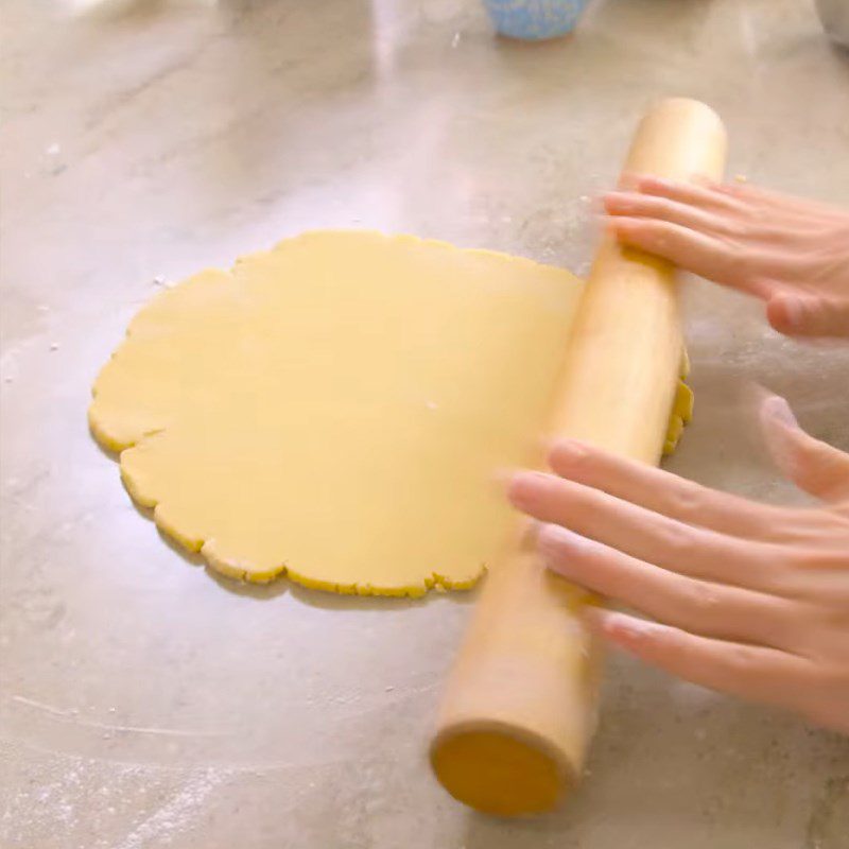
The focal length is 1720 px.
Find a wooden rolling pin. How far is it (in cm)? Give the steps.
Location: (526, 603)
Endpoints: (484, 810), (691, 104)
Size in the image = √((691 - 484)² + (810 - 104)²) = 736 px
Real size ≈ 26.0 cm
Distance = focal length · real size / size in the image = 1720 · 26.0 / 736 = 60.8 cm
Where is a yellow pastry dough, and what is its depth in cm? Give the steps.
Location: (340, 410)
Endpoints: (102, 444), (560, 363)
Size in the image = √((560 - 102)² + (444 - 363)²) = 465 px
Real size ≈ 21.6 cm
Distance = focal length · real size / size in the image = 1720 · 21.6 / 465 = 79.9 cm
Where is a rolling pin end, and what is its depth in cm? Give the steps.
Location: (499, 768)
Endpoints: (430, 749), (568, 787)
Size in the image = √((568 - 430)² + (787 - 749)²) = 143 px
Real size ≈ 4.9 cm
Distance = focal length · real size / size in the image = 1720 · 4.9 / 143 = 58.9 cm
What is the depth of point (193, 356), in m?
0.835
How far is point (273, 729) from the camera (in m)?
0.678
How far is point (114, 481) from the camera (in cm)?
79.3
